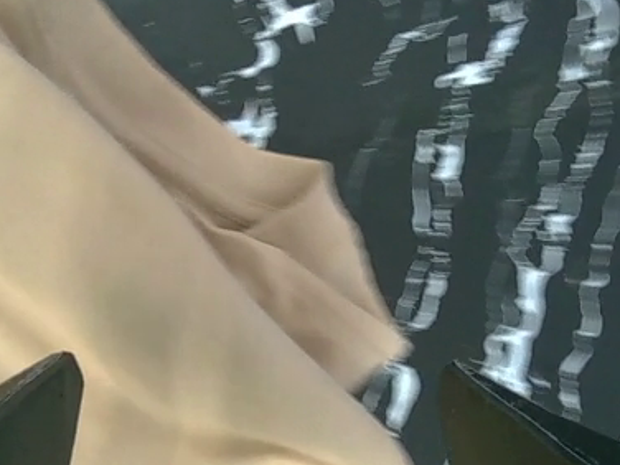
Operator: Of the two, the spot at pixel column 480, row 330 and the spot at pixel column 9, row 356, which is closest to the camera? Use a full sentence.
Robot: In the comparison between the spot at pixel column 480, row 330 and the spot at pixel column 9, row 356, the closer to the camera is the spot at pixel column 9, row 356.
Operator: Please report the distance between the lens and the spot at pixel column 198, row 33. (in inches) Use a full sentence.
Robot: The picture puts the spot at pixel column 198, row 33 at a depth of 9.6 inches.
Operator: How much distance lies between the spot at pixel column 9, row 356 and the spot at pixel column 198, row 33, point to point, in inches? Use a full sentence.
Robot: Going straight from the spot at pixel column 9, row 356 to the spot at pixel column 198, row 33 covers 5.3 inches.
